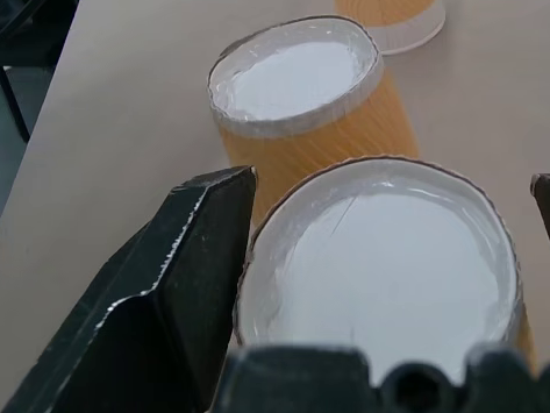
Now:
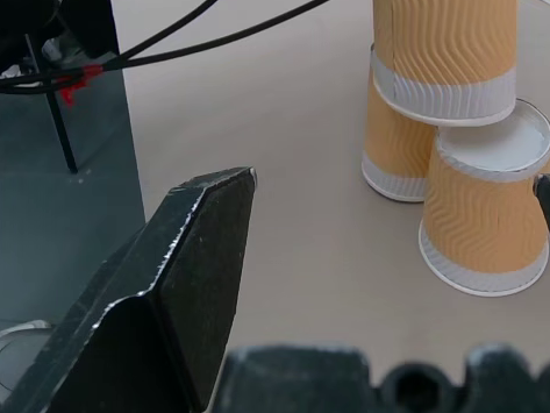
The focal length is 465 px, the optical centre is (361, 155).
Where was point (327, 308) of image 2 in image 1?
out of view
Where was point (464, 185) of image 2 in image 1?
hidden
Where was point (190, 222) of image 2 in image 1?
on the gripper
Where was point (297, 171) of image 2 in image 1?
hidden
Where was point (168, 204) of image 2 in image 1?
on the gripper
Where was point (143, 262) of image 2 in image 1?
on the gripper
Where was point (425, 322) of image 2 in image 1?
out of view
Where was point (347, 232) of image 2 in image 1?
hidden
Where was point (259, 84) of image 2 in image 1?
[189, 91]
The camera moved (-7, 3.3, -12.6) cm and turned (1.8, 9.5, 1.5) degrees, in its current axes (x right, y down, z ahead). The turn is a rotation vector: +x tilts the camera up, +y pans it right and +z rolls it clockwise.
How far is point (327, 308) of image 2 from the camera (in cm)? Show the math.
Match in image 1: out of view, so can't triangulate
Depth by eye ≈ 23.8 cm
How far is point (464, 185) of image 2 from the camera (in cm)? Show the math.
Match in image 1: hidden, so can't triangulate
Depth by eye ≈ 20.1 cm
